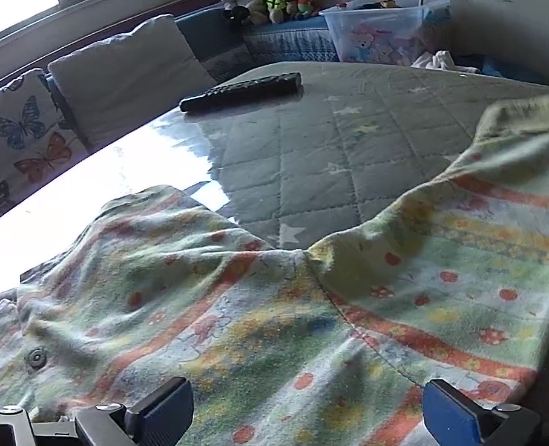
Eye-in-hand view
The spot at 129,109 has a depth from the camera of 174.5 centimetres.
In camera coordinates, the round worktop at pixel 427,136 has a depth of 36.8 centimetres.
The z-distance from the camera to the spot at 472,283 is 21.1 centimetres.
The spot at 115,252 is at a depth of 30.4 centimetres.
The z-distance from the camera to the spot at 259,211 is 32.7 centimetres.
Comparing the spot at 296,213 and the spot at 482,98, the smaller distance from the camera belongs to the spot at 296,213.
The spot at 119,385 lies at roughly 21.2 centimetres from the camera.
